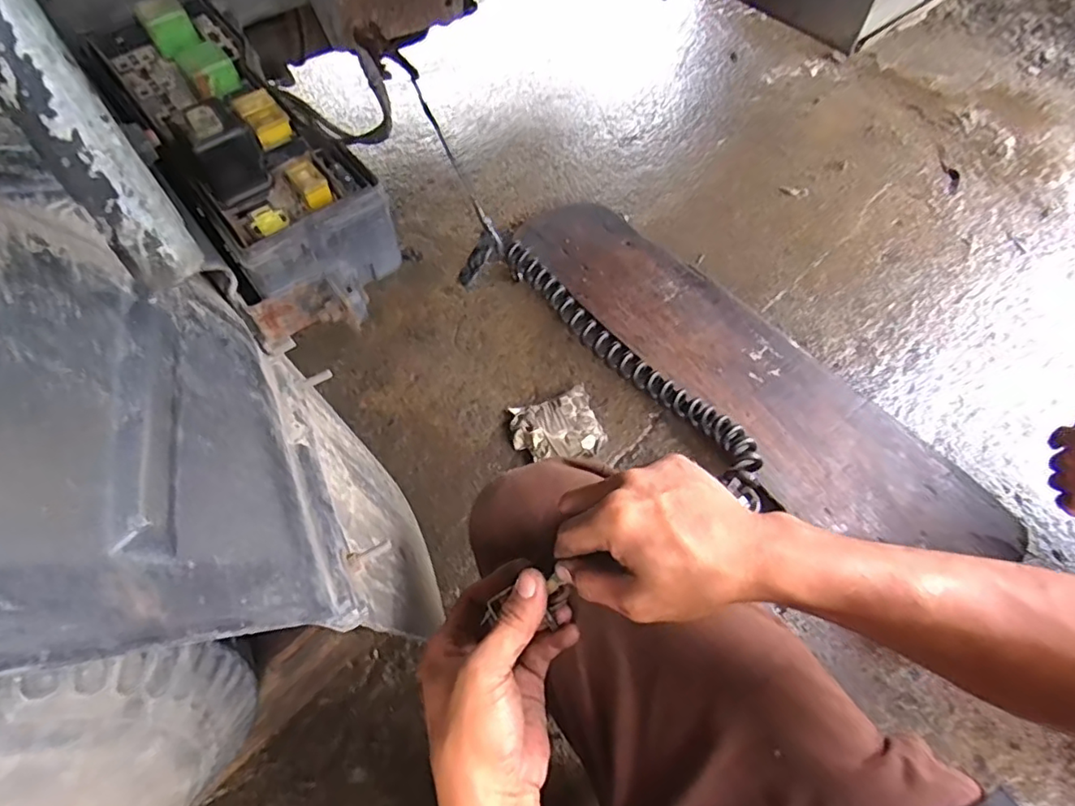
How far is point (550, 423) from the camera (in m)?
0.873
